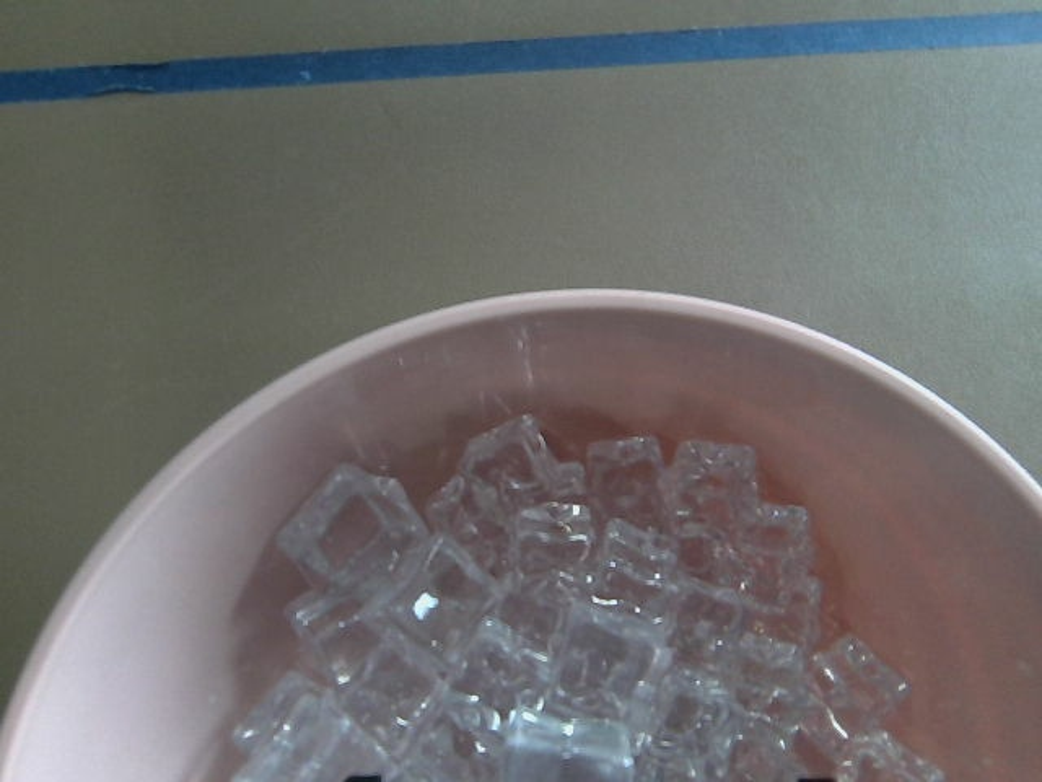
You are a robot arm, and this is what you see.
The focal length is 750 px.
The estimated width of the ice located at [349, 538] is 1.2 inches.
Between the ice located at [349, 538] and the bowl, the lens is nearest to the bowl.
